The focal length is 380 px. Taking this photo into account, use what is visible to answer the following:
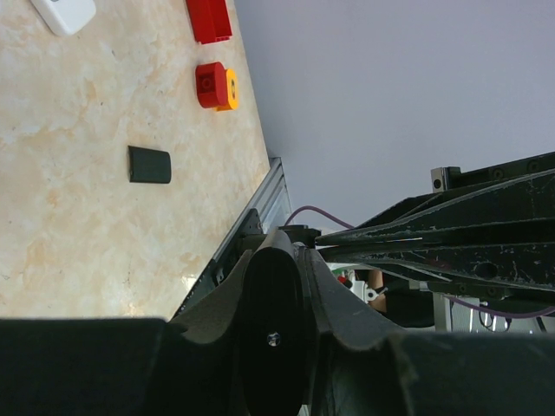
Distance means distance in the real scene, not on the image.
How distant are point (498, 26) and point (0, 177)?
0.758m

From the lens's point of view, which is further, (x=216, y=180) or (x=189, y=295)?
(x=216, y=180)

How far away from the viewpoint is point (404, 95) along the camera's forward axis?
2.449 ft

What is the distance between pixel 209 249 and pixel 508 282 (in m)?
0.452

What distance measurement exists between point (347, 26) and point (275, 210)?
0.403m

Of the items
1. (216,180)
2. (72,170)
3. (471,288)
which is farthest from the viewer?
(216,180)

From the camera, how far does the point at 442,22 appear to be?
0.665 metres

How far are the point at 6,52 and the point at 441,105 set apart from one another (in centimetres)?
70.5

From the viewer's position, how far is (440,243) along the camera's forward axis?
0.592 ft

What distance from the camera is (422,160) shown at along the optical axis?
2.636 feet

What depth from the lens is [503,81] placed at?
686 millimetres

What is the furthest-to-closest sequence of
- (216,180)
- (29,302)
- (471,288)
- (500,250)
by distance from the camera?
(216,180)
(29,302)
(471,288)
(500,250)

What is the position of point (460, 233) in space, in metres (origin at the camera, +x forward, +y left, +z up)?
(0.178, -0.088, -0.012)

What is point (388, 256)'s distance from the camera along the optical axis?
0.607 ft

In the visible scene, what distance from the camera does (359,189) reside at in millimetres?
881

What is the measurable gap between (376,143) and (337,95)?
134 millimetres

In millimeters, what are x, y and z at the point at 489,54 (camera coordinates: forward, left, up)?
(670, -386, 280)

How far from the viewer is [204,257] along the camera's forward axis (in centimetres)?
54.9

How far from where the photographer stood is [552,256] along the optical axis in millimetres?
152

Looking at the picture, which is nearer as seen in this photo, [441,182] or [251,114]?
[441,182]

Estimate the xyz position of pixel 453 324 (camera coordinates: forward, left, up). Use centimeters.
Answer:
(107.8, -51.5, -34.0)

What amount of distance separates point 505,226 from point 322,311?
0.416 feet
